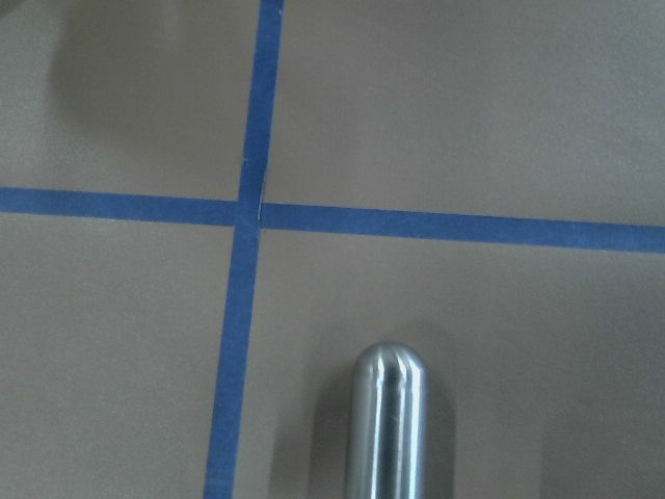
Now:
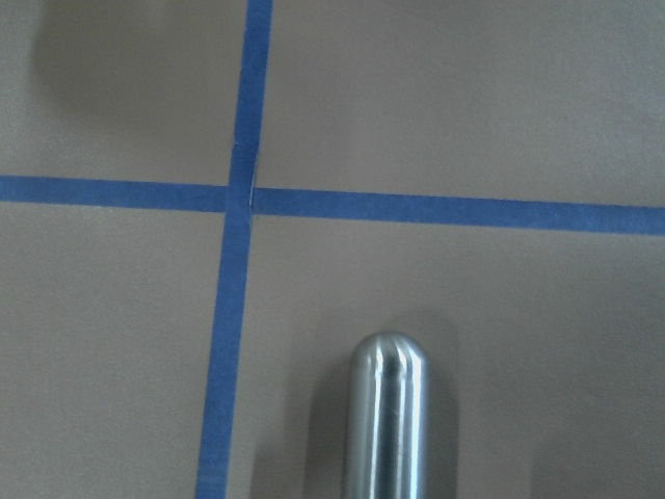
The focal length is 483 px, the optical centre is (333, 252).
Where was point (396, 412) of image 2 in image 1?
[396, 419]
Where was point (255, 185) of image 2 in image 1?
[263, 200]
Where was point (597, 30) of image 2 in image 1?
[590, 56]
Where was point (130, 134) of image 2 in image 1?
[144, 150]
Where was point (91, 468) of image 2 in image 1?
[104, 470]
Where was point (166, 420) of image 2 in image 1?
[176, 425]
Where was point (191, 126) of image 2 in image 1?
[203, 143]
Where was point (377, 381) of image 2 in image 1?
[378, 389]
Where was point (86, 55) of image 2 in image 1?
[102, 74]
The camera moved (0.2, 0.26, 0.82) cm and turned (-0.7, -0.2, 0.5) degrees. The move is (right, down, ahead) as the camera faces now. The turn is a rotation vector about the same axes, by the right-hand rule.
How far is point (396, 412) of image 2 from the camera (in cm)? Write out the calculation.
Match in image 1: (396, 419)
Lens distortion: small
Without the rotation = (396, 419) rotated by (0.7, 0.2, -0.5) degrees = (399, 412)
Shift in x = 399 - 396 = 3 px, too small to triangulate
Depth by eye ≈ 14.2 cm
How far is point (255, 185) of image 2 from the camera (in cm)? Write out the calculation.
Match in image 1: (263, 200)
Lens distortion: small
Without the rotation = (263, 200) rotated by (0.7, 0.2, -0.5) degrees = (264, 195)
Shift in y = 195 - 185 = 10 px
Pixels from centre = 195 - 252 = -57 px
Depth = (focal length × move down - pixels from centre × move ahead) / shift = (483 × 0.26 - (-57) × 0.82) / 10 = (125.58 - (-46.74)) / 10 = 172.32 / 10 = 17.2 cm
